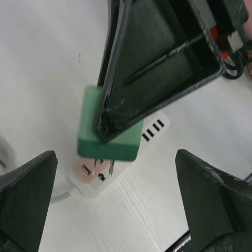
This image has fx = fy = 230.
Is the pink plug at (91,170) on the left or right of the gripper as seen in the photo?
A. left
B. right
A. left
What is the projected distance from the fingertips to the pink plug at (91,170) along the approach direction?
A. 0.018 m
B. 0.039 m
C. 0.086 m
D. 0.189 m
B. 0.039 m
